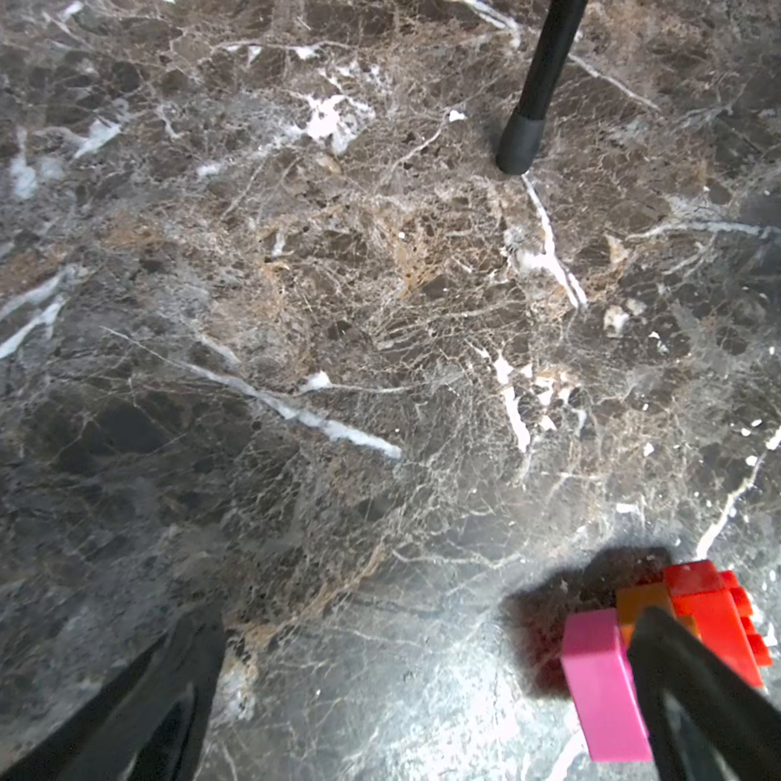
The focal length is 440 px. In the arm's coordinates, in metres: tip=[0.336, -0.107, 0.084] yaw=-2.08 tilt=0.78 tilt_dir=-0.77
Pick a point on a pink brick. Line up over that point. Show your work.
Pink brick: pixel (595, 662)
Going straight down, the gripper lands at: (371, 580)
Error right in the image: about 0.069 m
Error up in the image: about -0.023 m
Image right, in the arm's axes = (cos(yaw), sin(yaw)) = (cos(-2.08), sin(-2.08)) = (-0.487, -0.873)
Image up, in the arm's axes = (-sin(yaw), cos(yaw)) = (0.873, -0.487)
Move = error right * image right + error up * image up = 0.069 * (-0.487, -0.873) + (-0.023) * (0.873, -0.487) = (-0.054, -0.049) m
Target = tip + move = (0.336, -0.107) + (-0.054, -0.049) = (0.282, -0.156) m
Length of the move = sqrt((-0.054)^2 + (-0.049)^2) = 0.073 m
Lined up before moving (within 0.02 m)? 0.073 >= 0.02, so no
